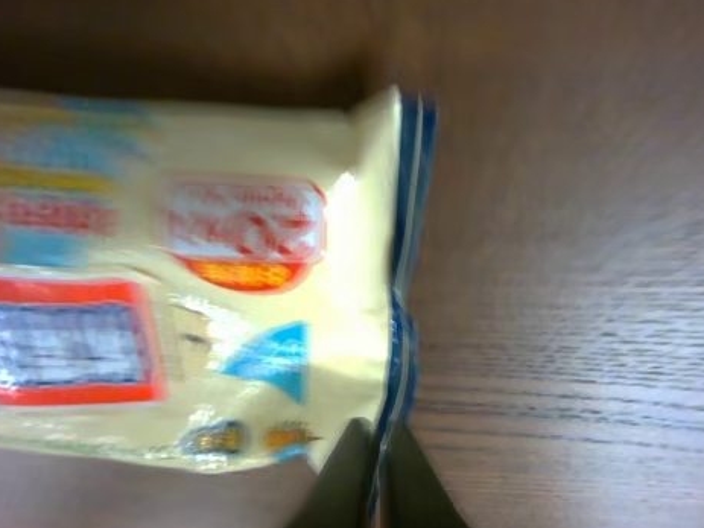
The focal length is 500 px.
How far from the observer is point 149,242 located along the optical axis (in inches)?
4.45

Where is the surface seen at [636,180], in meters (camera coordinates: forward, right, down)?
(0.134, 0.080, -0.023)

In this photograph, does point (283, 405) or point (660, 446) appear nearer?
point (283, 405)

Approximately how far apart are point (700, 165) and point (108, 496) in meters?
0.27

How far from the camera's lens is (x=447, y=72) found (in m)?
0.13

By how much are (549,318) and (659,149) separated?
0.195 feet

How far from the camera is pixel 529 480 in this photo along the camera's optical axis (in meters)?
0.19

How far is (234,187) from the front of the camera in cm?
11.0

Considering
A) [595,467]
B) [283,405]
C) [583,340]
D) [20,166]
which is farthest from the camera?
[595,467]

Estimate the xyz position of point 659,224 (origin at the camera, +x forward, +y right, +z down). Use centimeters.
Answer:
(13.9, 8.9, -1.2)

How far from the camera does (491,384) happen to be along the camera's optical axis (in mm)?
172

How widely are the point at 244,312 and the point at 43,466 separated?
174mm

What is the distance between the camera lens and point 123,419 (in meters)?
0.14

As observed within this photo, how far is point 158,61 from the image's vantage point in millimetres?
139

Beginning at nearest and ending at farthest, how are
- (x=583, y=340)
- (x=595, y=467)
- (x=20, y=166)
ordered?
(x=20, y=166) → (x=583, y=340) → (x=595, y=467)

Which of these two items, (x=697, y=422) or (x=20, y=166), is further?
(x=697, y=422)

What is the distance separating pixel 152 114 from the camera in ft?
0.37

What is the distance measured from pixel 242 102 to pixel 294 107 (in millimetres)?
15

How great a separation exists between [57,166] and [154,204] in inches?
0.91

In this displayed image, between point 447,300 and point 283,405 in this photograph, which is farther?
point 447,300

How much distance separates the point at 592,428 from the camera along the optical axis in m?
0.17

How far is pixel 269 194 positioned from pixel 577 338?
0.368ft

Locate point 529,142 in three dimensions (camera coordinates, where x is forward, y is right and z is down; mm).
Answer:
(134, 49, -34)
